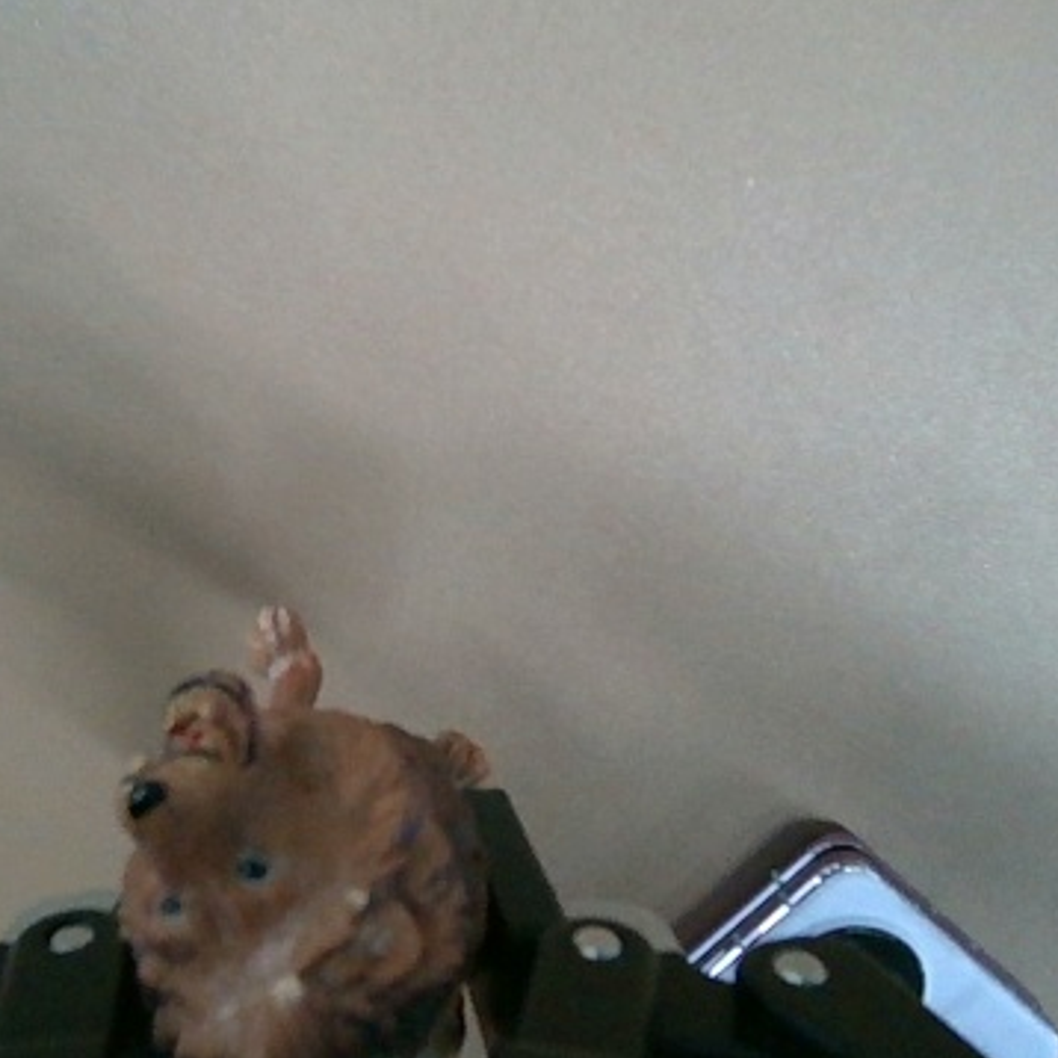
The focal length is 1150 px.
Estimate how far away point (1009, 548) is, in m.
0.229
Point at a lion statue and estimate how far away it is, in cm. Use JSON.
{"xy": [302, 882], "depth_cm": 10.1}
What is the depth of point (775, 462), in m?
0.225
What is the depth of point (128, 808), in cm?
10.2
